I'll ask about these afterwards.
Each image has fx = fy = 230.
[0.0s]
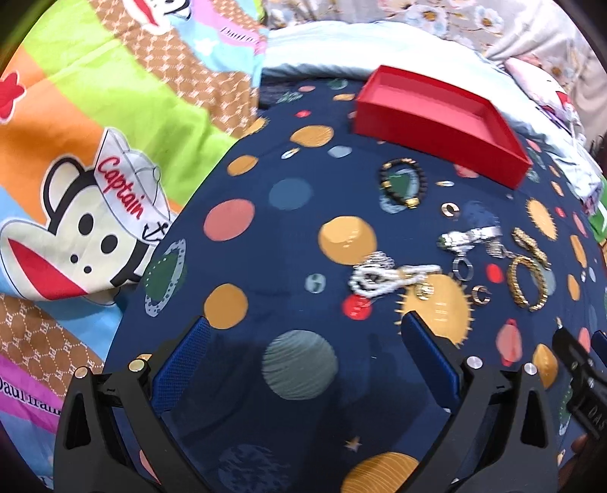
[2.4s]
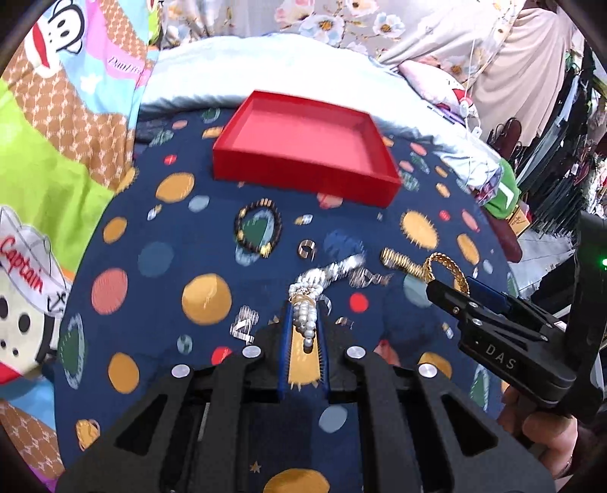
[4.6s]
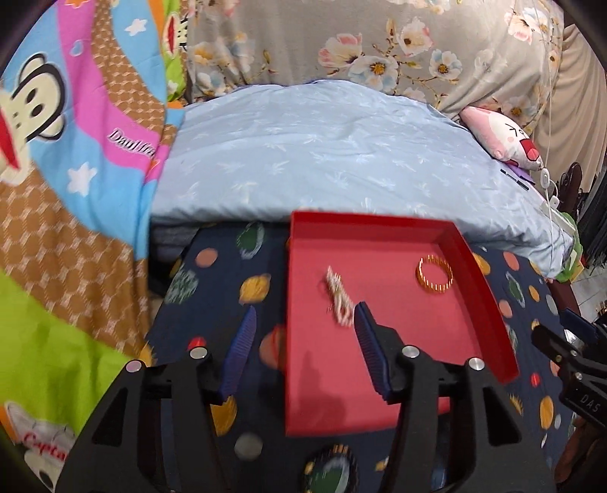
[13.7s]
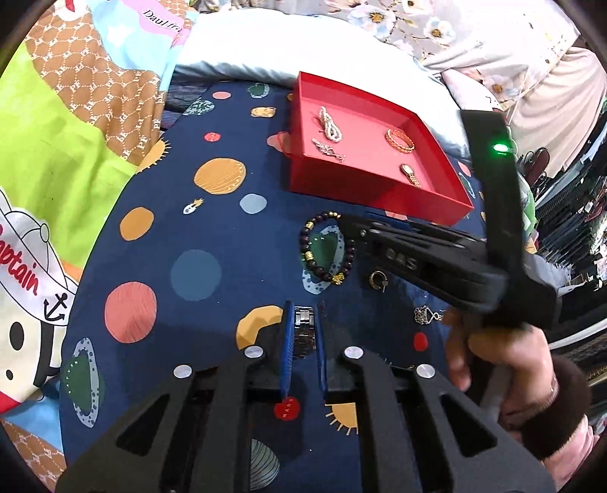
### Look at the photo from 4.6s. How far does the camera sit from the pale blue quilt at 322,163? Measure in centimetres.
39.5 centimetres from the camera.

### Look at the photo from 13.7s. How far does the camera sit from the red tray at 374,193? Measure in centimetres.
It's about 23.1 centimetres away.

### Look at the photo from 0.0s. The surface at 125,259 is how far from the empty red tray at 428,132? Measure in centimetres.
35.4 centimetres

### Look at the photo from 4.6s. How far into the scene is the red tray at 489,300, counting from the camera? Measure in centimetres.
It's 21.1 centimetres away.

